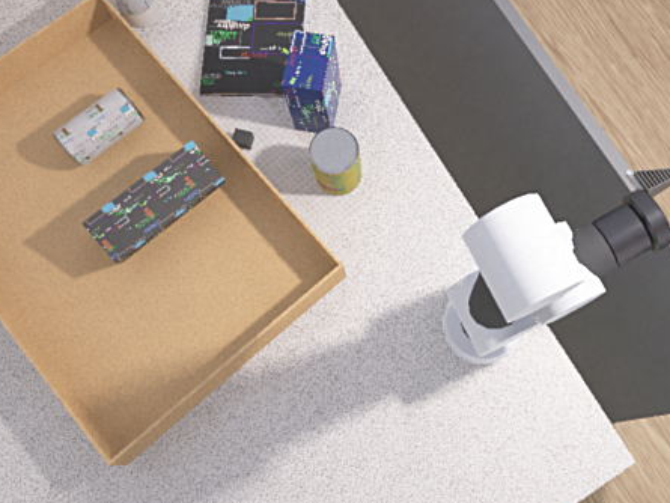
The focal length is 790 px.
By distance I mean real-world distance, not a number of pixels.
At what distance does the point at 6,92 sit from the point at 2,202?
0.614 ft

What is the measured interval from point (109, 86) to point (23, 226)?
10.09 inches

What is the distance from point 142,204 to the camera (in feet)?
3.884

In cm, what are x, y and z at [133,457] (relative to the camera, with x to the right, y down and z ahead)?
(-27.3, 27.9, 116.4)

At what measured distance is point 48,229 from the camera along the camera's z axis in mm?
1270

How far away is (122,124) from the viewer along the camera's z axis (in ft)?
4.104

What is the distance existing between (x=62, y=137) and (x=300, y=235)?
382 millimetres

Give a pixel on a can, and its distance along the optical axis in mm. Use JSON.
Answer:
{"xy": [336, 160], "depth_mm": 1150}

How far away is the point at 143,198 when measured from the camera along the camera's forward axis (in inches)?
46.62

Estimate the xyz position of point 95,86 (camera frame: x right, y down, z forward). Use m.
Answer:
(-0.385, -0.270, 1.326)

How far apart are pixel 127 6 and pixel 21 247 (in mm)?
407

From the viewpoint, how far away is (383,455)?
1.152m

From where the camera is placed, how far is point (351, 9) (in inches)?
79.86

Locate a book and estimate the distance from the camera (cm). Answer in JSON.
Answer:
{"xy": [250, 30], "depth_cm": 132.3}

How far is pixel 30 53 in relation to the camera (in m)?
1.299

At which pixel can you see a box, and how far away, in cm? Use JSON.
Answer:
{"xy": [312, 82], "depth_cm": 112.3}

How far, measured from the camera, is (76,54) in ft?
4.405
